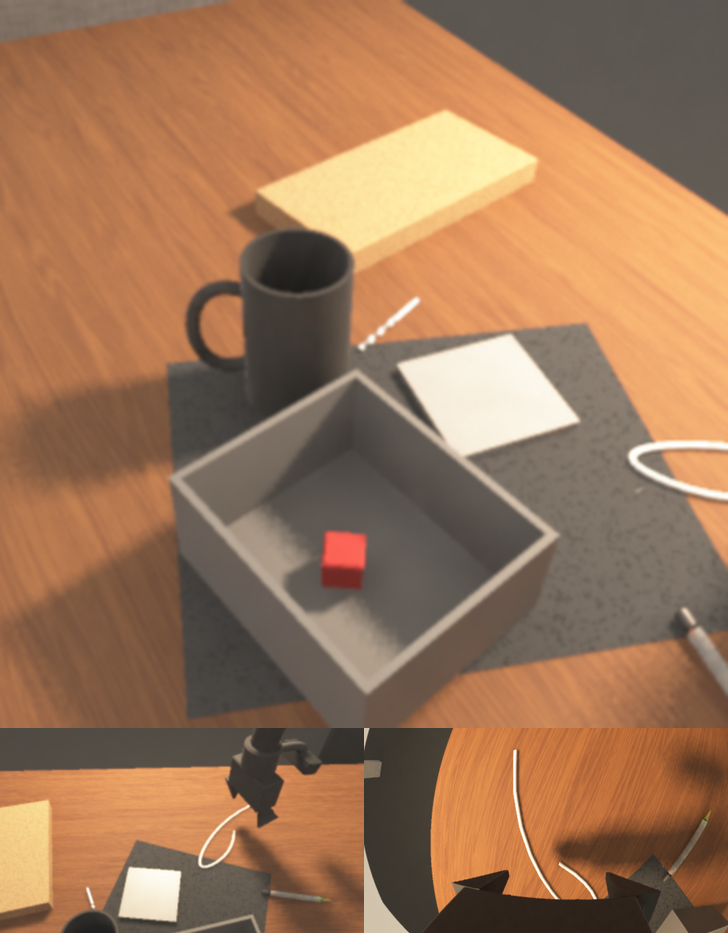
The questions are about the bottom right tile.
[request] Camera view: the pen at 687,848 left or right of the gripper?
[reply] Should be right.
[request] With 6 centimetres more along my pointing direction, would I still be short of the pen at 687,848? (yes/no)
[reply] no
